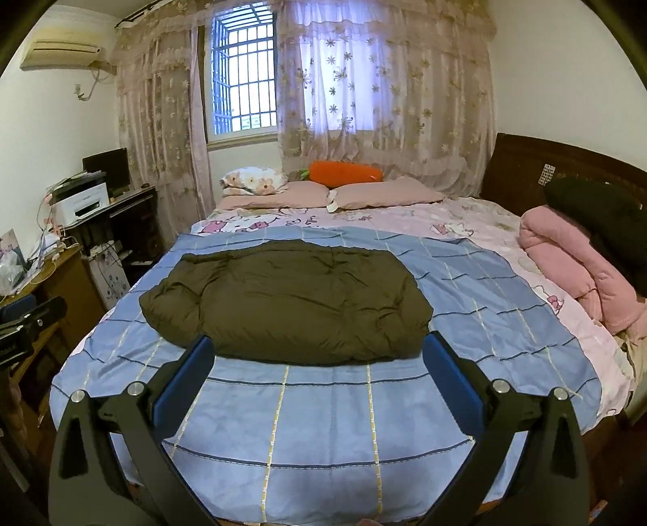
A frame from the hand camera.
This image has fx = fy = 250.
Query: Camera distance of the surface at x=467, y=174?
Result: 1565 millimetres.
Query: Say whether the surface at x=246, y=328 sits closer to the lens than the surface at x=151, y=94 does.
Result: Yes.
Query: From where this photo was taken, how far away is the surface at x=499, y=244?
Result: 865 millimetres.
